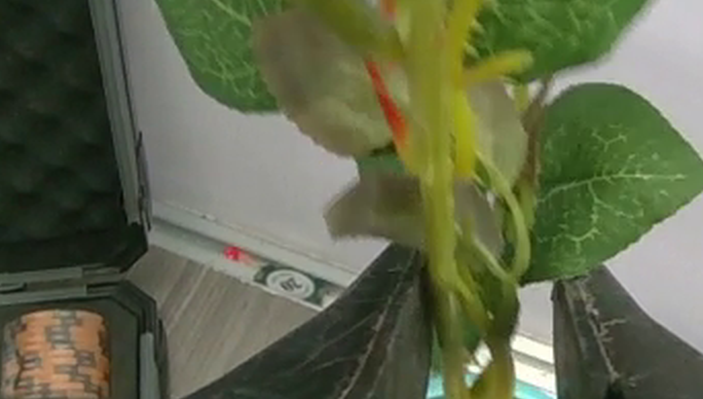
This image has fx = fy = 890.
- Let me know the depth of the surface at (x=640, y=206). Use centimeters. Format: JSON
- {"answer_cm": 12.4}
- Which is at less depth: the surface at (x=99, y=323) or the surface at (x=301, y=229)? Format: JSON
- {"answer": "surface at (x=99, y=323)"}
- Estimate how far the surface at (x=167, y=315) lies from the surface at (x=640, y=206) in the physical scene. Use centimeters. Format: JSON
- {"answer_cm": 35.5}
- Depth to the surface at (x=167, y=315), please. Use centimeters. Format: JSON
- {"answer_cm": 45.0}
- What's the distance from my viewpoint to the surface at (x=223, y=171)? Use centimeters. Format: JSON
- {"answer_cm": 46.0}
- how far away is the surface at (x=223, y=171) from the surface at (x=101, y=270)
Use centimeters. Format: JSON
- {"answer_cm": 8.5}
